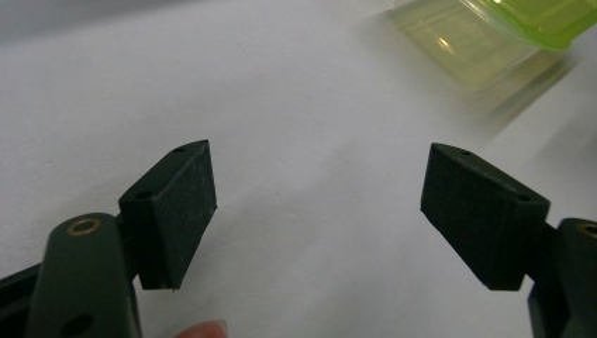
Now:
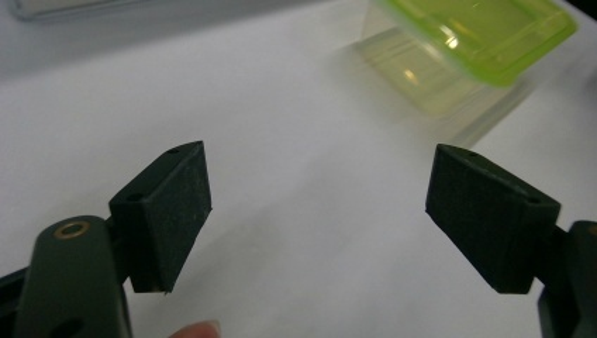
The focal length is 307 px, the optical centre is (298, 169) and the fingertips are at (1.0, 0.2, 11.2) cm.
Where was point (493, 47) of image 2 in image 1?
[548, 9]
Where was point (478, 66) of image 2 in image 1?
[531, 28]
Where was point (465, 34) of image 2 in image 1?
out of view
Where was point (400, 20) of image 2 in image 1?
out of view
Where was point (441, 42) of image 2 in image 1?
[488, 4]
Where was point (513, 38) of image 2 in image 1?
[566, 2]
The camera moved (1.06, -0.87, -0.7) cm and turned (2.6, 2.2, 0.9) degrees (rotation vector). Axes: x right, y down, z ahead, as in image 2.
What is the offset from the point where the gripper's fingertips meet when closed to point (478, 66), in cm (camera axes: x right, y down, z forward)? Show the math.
In image 1: (531, 28)
Lens distortion: small
With the camera's turn undone = (531, 28) rotated by (-2.6, -2.2, -0.9) degrees = (507, 45)
Parallax in x = 507 - 478 = 29 px
Pixels from centre = 507 - 298 = 209 px
Depth = (focal length × move right - pixels from centre × move ahead) / parallax = (307 × 1.06 - 209 × (-0.7)) / 29 = (325.42 - (-146.3)) / 29 = 471.72 / 29 = 16.3 cm
Right of the camera = (x - centre x) × depth / focal length = (478 - 298) × 16.3 / 307 = 9.6 cm
Down from the camera = (y - centre y) × depth / focal length = (66 - 169) × 16.3 / 307 = -5.5 cm
Offset = (right, down, depth) - fingertips = (9.6, -5.5, 16.3) - (1.0, 0.2, 11.2) = (8.6, -5.7, 5.1) cm
Between the fingers? no
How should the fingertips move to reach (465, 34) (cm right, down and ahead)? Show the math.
In image 1: out of view, so can't triangulate
Estimated depth ≈ 17.5 cm
Right of the camera = (x - centre x) × depth / focal length = (465 - 298) × 17.5 / 307 = 9.5 cm
Down from the camera = (y - centre y) × depth / focal length = (34 - 169) × 17.5 / 307 = -7.7 cm
Offset = (right, down, depth) - fingertips = (9.5, -7.7, 17.5) - (1.0, 0.2, 11.2) = (8.5, -7.9, 6.3) cm
Between the fingers? no
